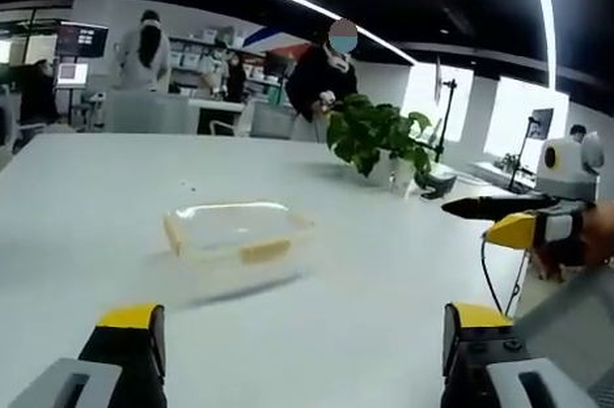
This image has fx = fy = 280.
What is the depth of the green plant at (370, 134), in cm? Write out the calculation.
True span ≈ 26.0 cm
Opposite edges: (327, 136), (408, 133)
Span in the image = sqrt((408 - 327)^2 + (136 - 133)^2) = 81 px
Distance = focal length * true span / span in the image = 280 * 26.0 / 81 = 89.9 cm
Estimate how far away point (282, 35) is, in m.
5.403
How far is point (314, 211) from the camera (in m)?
0.601
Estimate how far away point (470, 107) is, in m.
5.120
